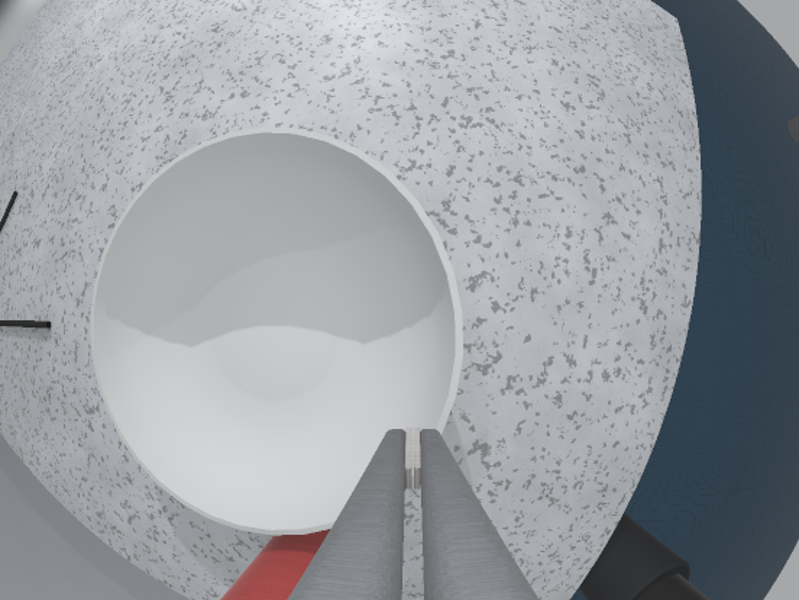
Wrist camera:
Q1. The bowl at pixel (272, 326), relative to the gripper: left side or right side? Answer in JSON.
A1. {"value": "left"}

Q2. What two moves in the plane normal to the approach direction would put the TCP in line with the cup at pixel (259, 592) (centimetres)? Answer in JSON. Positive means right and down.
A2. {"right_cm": -5.8, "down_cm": 6.0}

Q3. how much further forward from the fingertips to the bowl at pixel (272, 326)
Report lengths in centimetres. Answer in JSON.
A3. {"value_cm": 5.9}

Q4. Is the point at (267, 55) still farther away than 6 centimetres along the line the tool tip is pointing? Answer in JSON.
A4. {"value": true}

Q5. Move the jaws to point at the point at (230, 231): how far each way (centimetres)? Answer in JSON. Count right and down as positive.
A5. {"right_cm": -9.8, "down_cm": -7.5}

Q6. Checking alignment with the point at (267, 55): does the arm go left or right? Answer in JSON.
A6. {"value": "left"}

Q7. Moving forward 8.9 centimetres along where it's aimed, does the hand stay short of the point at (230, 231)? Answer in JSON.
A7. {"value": false}

